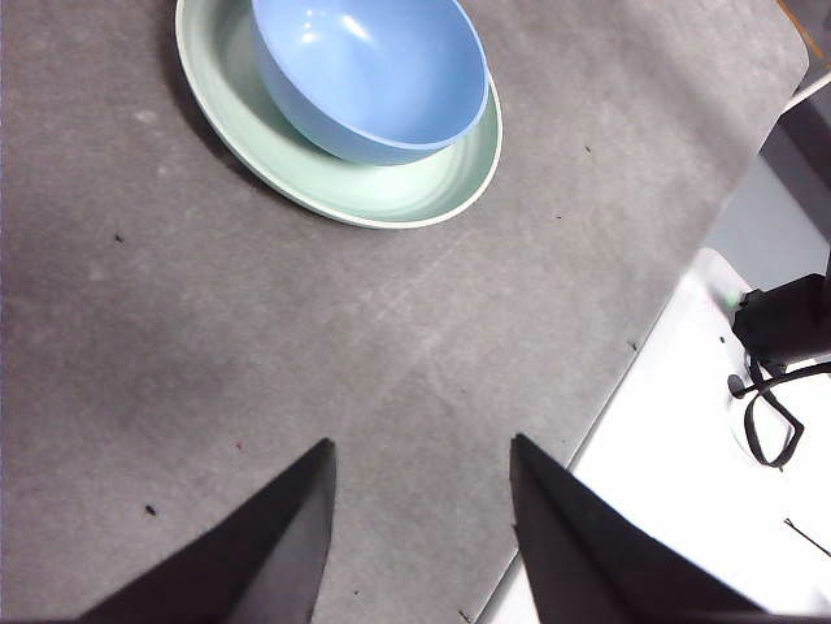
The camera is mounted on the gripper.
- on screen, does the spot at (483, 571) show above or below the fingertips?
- Below
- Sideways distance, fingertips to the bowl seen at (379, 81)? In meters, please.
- Left: 0.030 m
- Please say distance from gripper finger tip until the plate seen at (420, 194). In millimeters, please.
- 265 mm
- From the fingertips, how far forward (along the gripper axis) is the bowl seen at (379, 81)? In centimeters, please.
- 30.3 cm
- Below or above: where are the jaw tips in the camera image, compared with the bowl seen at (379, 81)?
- Below
